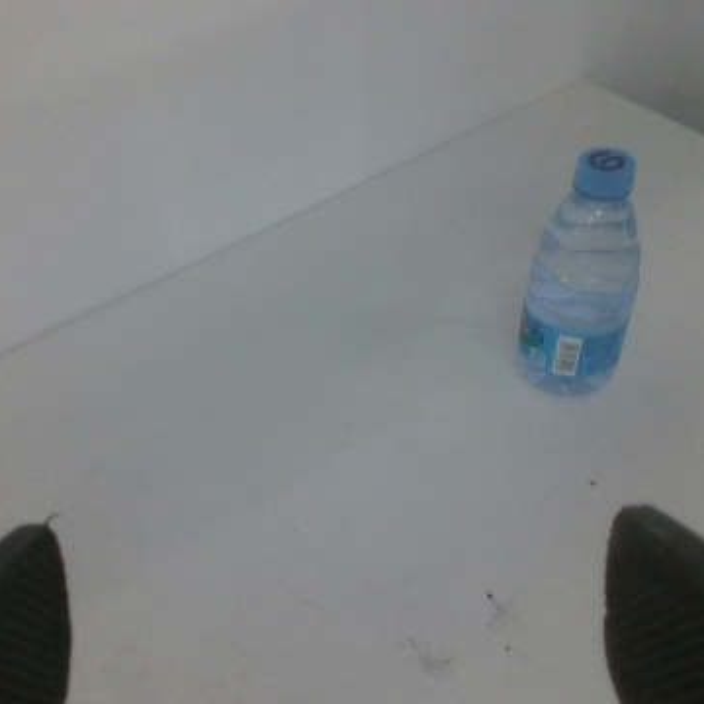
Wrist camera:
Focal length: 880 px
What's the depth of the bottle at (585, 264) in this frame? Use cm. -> 50.3 centimeters.
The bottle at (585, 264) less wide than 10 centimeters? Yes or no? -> Yes.
